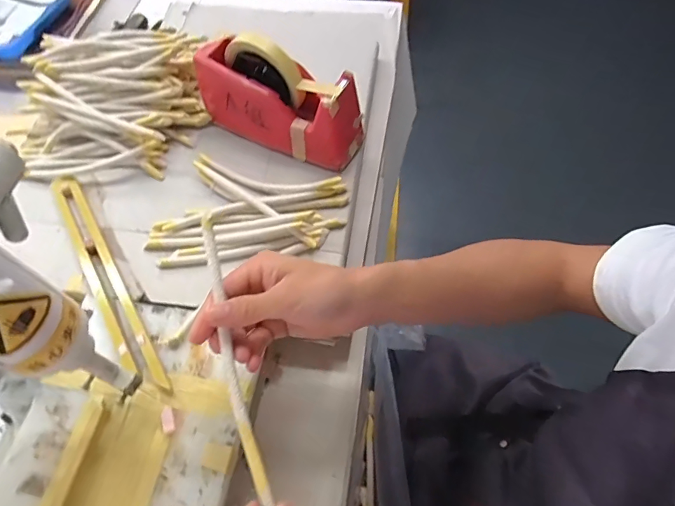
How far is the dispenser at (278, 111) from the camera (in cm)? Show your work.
Edge pixels: (193, 63), (363, 132)
Real size ~ 21.6 cm
Apparent size = sqrt((363 - 193)**2 + (132 - 63)**2) = 183 px
Focal length ~ 440 px
Depth = focal length * real size / apparent size = 440 * 21.6 / 183 = 51.9 cm
